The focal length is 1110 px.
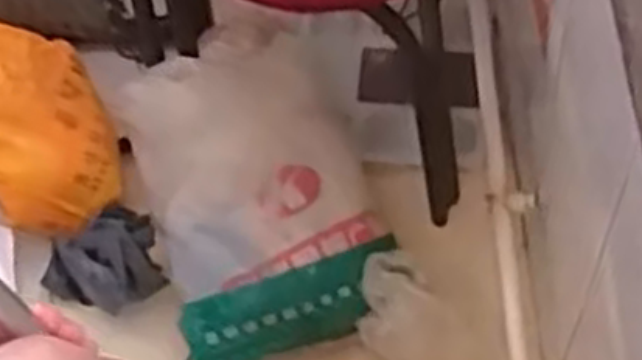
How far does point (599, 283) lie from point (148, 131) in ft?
1.760

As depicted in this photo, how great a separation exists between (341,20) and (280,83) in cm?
23.8

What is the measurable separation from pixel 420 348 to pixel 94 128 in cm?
46.9

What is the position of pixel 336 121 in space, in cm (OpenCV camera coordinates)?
(1.8, -6.8, 129.8)

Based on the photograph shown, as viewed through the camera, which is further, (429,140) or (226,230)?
(429,140)

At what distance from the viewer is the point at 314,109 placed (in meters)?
1.286

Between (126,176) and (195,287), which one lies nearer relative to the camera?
(195,287)

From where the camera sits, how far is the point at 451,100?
1.421m

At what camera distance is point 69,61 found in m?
1.363

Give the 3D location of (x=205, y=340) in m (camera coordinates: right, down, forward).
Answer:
(-0.127, 0.178, 1.233)

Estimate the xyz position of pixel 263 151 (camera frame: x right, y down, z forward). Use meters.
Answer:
(-0.063, -0.032, 1.240)

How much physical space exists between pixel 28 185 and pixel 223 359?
31.6 centimetres

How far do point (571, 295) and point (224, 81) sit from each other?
1.506ft

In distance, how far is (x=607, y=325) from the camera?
120.2cm

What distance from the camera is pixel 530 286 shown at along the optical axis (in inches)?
50.76

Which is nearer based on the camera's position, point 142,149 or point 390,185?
point 142,149

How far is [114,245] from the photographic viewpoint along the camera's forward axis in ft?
4.310

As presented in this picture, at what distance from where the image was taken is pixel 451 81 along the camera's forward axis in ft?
4.683

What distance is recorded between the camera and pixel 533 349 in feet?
4.085

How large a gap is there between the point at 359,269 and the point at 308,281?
0.199 ft

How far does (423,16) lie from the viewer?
1.060 metres
